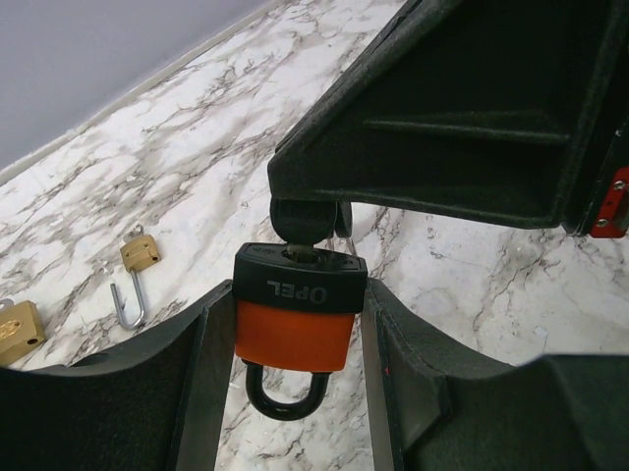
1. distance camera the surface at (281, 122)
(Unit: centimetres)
roughly 42 centimetres
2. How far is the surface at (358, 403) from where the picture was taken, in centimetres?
roughly 24 centimetres
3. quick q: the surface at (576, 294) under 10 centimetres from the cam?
no
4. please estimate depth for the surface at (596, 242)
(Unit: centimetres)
roughly 27 centimetres
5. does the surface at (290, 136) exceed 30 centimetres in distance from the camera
no
